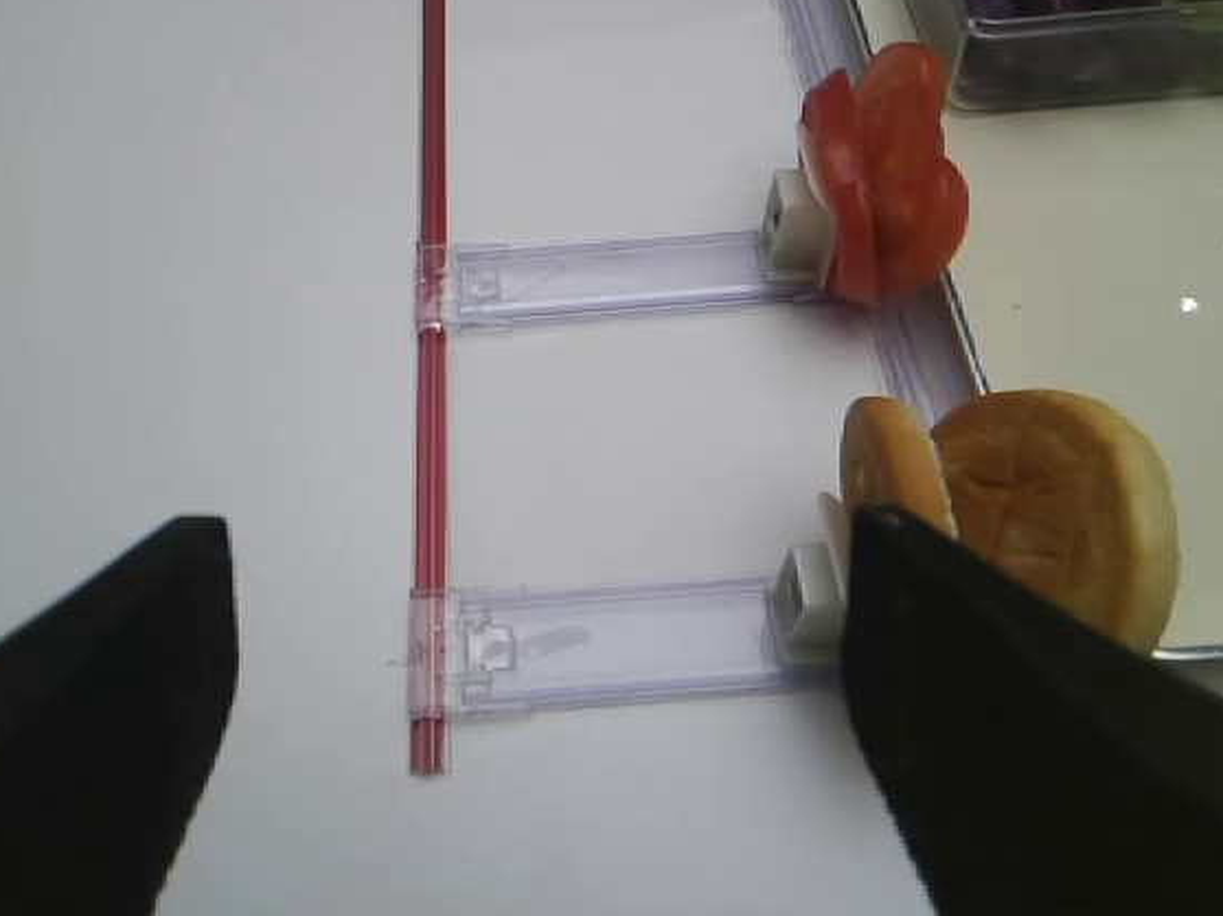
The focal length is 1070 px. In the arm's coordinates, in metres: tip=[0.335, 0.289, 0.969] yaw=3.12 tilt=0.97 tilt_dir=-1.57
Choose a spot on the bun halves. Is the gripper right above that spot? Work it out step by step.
Bun halves: at (1046, 500)
Going straight down, the gripper lands at: (564, 877)
Offset right in the image ≈ 0.130 m
Offset up in the image ≈ 0.079 m
Image right, in the arm's axes = (cos(yaw), sin(yaw)) = (cos(3.12), sin(3.12)) = (-1.000, 0.022)
Image up, in the arm's axes = (-sin(yaw), cos(yaw)) = (-0.022, -1.000)
Move = offset right × image right + offset up × image up = 0.130 × (-1.000, 0.022) + 0.079 × (-0.022, -1.000) = (-0.132, -0.076) m
Target = tip + move = (0.335, 0.289) + (-0.132, -0.076) = (0.203, 0.213) m
Length of the move = √((-0.132)² + (-0.076)²) = 0.152 m
Lined up (within 0.02 m)? 0.152 ≥ 0.02, so no
